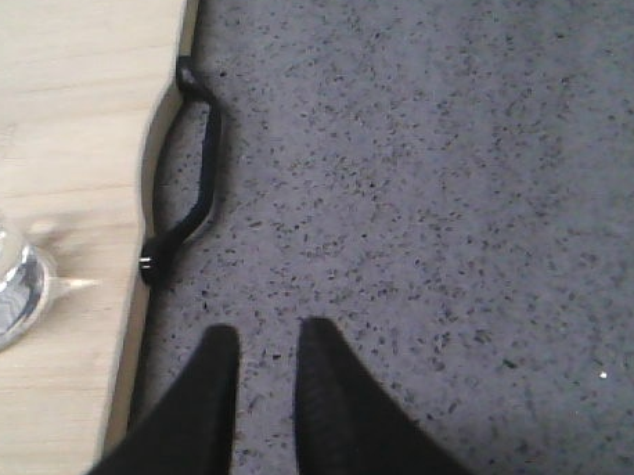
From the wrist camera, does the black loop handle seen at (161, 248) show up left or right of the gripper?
Left
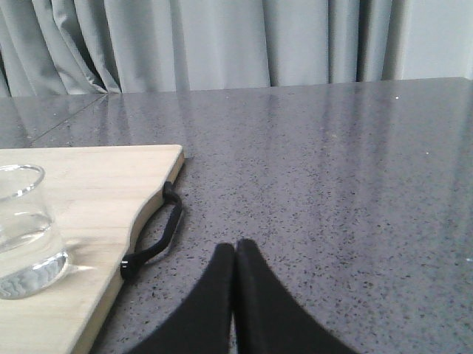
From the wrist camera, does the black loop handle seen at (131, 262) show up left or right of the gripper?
Left
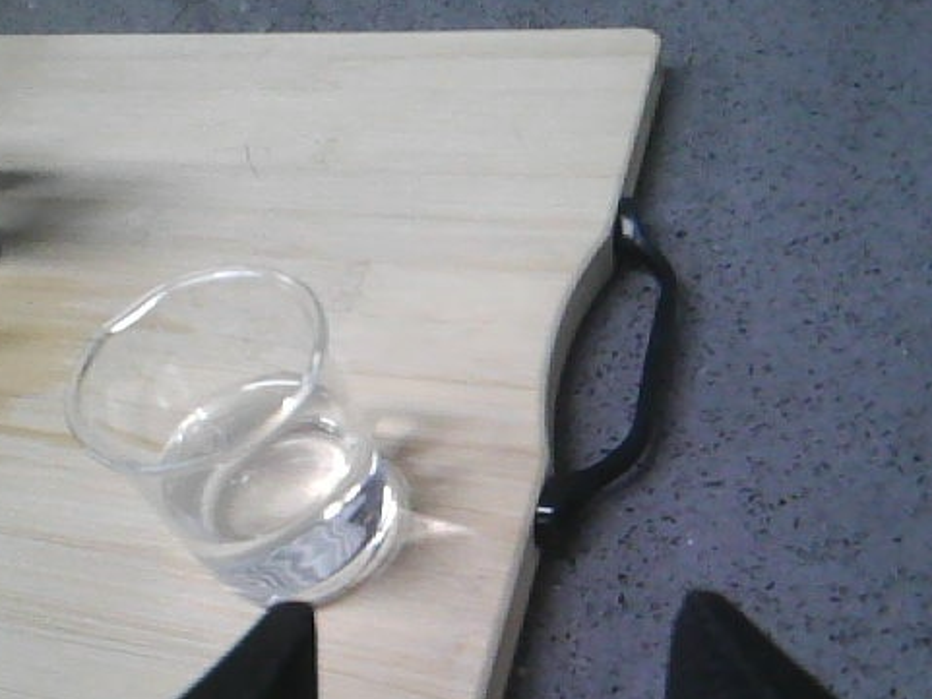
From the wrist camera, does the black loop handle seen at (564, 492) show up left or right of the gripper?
Right
